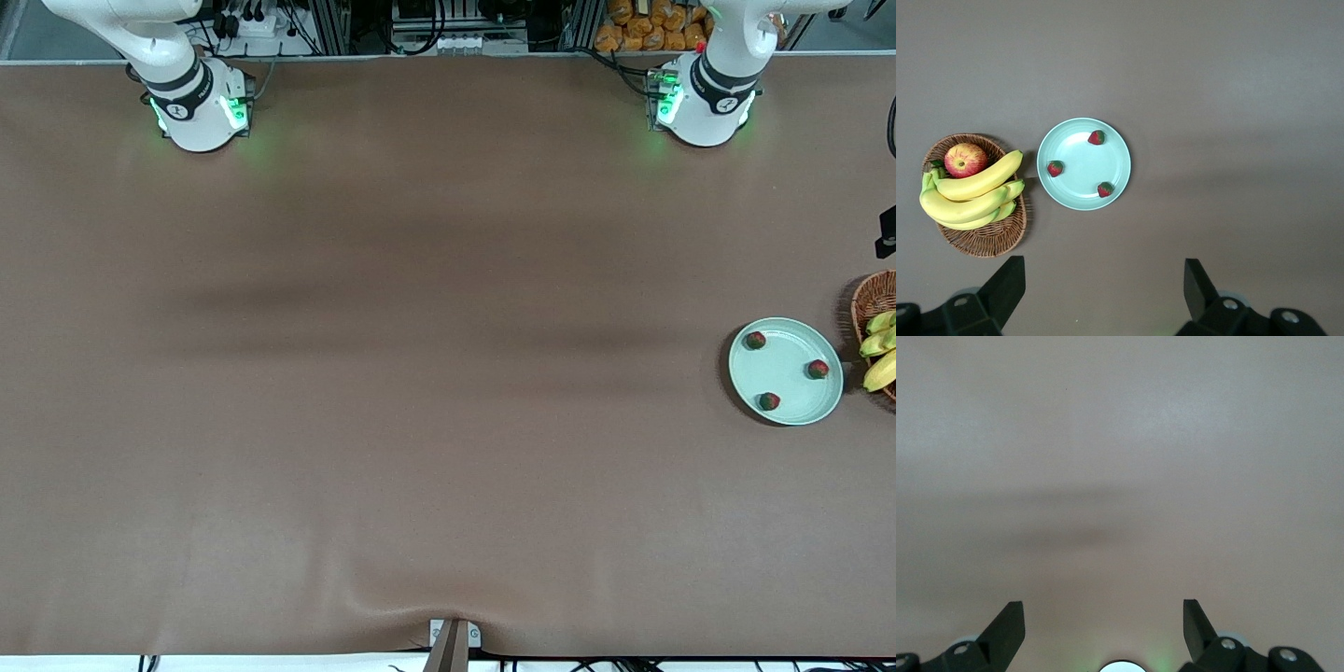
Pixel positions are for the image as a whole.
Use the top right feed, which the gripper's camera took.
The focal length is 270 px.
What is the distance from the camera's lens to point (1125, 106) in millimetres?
574

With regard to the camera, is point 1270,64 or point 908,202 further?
point 908,202

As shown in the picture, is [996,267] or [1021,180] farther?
[996,267]

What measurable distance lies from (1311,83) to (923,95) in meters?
0.817

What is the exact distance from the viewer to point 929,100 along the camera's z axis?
1.881 ft

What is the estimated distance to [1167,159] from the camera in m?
0.594

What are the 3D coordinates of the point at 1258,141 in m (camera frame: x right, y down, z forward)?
(0.295, -0.064, 0.586)

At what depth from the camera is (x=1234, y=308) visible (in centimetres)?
10.1

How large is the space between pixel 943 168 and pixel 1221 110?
59.1 cm

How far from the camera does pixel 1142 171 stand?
0.599 metres

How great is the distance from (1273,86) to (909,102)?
0.773 meters

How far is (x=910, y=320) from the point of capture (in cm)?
9.4

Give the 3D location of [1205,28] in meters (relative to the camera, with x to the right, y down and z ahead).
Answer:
(0.168, -0.289, 0.545)

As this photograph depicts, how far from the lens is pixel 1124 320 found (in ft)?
2.193

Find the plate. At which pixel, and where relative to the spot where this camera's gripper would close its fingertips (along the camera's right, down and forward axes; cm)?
(1082, 166), offset (-7.5, -7.3, 42.9)

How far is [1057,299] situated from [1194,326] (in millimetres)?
657

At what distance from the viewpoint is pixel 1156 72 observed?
0.561 m

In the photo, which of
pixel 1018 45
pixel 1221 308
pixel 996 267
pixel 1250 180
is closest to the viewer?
pixel 1221 308
